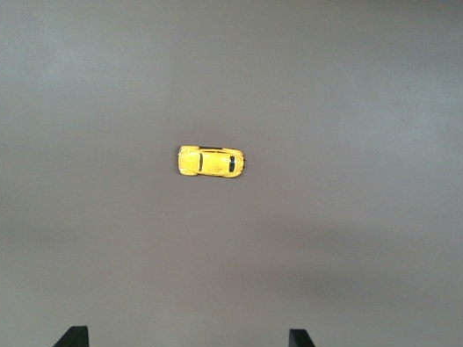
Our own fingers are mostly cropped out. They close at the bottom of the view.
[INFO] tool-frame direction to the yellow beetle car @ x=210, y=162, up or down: up
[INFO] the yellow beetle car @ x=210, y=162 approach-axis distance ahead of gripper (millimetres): 384
